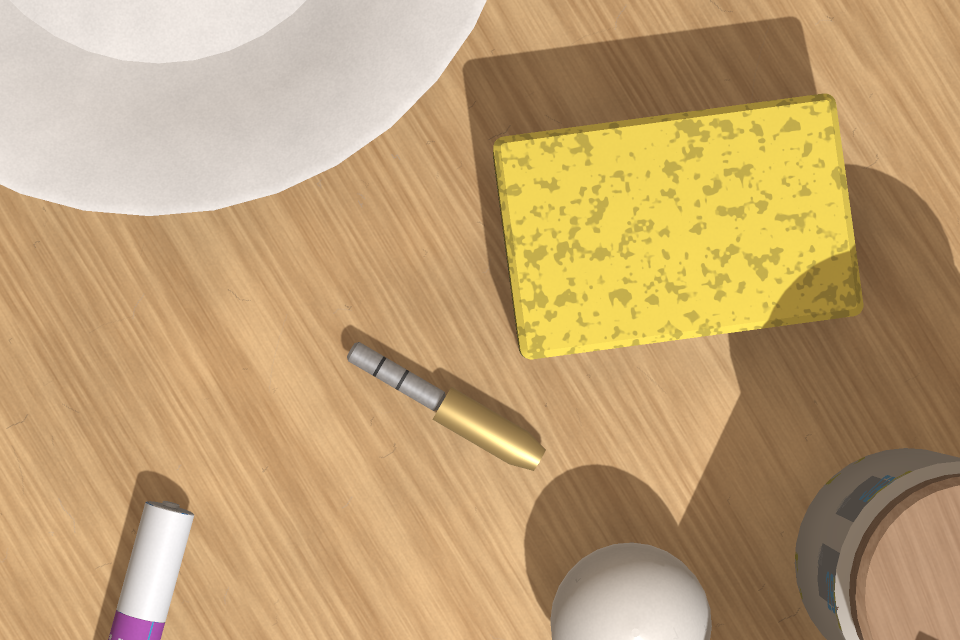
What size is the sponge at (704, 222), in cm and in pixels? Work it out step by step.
True size: about 9.5 cm
Edges: (505, 249), (849, 203)
Apparent size = sqrt((849 - 505)^2 + (249 - 203)^2) = 347 px
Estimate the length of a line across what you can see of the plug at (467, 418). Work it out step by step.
True size: about 6.2 cm
Edges: (351, 350), (539, 460)
Apparent size = sqrt((539 - 351)^2 + (460 - 350)^2) = 218 px
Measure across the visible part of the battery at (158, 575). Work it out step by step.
True size: about 1.4 cm
Edges: (128, 567), (176, 580)
Apparent size = sqrt((176 - 128)^2 + (580 - 567)^2) = 50 px
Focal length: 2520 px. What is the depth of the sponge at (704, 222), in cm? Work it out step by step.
Distance = focal length * true size / apparent size = 2520 * 9.5 / 347 = 69.0 cm
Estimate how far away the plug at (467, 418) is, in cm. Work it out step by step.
Distance = focal length * true size / apparent size = 2520 * 6.2 / 218 = 71.7 cm
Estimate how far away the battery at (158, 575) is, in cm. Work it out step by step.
Distance = focal length * true size / apparent size = 2520 * 1.4 / 50 = 70.6 cm
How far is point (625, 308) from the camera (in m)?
0.690
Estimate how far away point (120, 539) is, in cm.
72.1
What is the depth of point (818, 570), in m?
0.665
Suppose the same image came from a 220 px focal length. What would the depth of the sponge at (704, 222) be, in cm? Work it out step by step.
Distance = focal length * true size / apparent size = 220 * 9.5 / 347 = 6.0 cm
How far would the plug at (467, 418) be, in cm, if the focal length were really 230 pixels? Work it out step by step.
Distance = focal length * true size / apparent size = 230 * 6.2 / 218 = 6.5 cm
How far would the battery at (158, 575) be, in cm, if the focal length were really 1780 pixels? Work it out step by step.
Distance = focal length * true size / apparent size = 1780 * 1.4 / 50 = 49.8 cm
